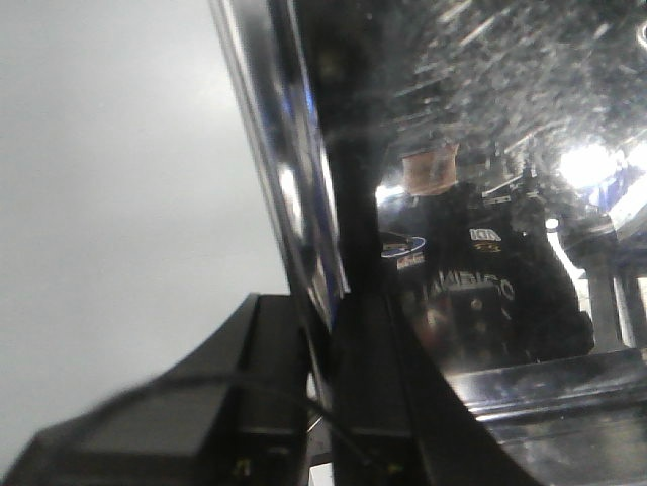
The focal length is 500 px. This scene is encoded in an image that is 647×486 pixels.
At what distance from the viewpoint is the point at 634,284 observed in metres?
0.174

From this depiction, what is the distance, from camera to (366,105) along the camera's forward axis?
0.512 ft

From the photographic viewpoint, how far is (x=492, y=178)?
0.540 ft

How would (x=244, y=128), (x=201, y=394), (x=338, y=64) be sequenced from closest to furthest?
1. (x=201, y=394)
2. (x=338, y=64)
3. (x=244, y=128)

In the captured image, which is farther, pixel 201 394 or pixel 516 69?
pixel 516 69

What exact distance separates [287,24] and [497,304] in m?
0.120

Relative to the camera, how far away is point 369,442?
71 mm

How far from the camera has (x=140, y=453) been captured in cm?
5.5

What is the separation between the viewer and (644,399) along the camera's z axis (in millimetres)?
187

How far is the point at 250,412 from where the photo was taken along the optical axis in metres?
0.076

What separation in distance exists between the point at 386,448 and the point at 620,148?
0.135 meters

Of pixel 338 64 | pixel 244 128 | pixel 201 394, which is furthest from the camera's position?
pixel 244 128

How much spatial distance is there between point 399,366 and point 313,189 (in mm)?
83

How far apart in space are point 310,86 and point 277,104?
13mm

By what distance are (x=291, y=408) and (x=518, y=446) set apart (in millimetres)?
154

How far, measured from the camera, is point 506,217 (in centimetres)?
17.0

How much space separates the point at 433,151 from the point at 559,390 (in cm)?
10.7

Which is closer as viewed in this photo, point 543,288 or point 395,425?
point 395,425

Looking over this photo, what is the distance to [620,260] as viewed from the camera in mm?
171

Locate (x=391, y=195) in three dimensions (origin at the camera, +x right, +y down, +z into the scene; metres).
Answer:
(0.027, -0.008, 0.167)

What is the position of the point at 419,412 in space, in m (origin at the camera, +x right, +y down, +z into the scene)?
(0.016, 0.029, 0.074)

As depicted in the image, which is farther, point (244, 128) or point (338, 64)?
point (244, 128)

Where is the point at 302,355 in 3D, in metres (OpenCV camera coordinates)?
(-0.002, 0.026, 0.095)
